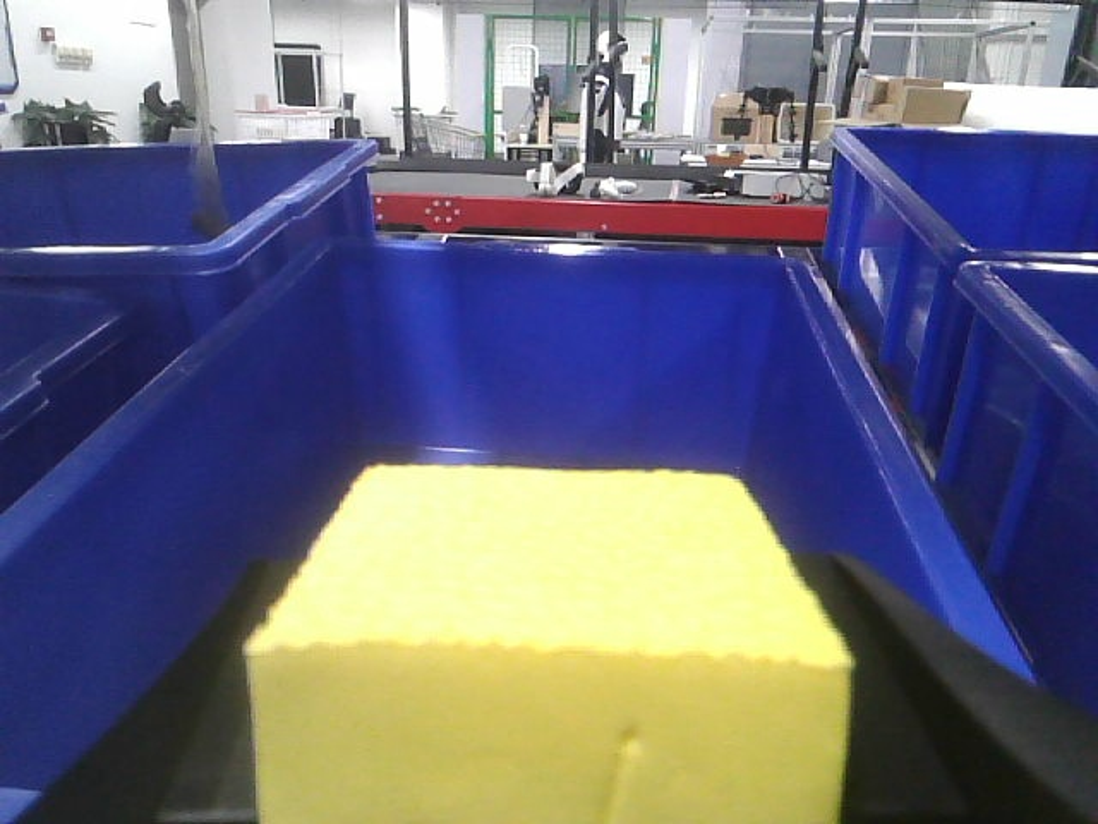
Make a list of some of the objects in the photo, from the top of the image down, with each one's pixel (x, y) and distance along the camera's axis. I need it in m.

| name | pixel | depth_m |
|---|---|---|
| blue plastic bin | [908, 208] | 0.708 |
| blue plastic bin | [115, 222] | 0.841 |
| blue plastic bin | [62, 352] | 0.454 |
| blue plastic bin | [354, 356] | 0.647 |
| blue plastic bin | [1018, 472] | 0.489 |

